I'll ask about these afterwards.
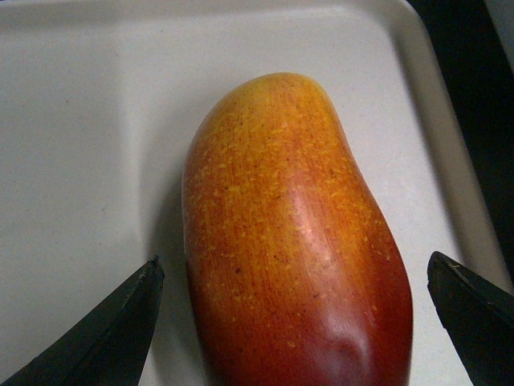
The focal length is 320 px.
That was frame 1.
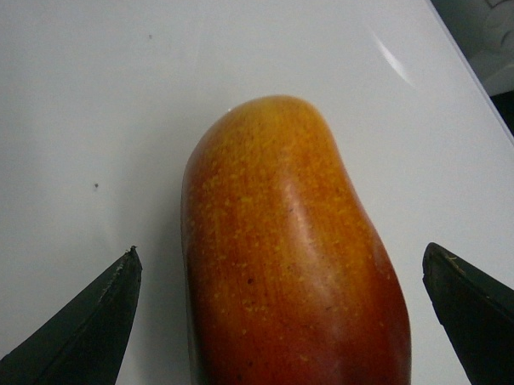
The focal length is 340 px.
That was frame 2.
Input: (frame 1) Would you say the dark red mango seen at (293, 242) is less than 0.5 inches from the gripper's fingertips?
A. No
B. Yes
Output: A
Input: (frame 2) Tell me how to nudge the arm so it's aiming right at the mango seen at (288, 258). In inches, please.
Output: 0.0 inches right, then 0.7 inches up
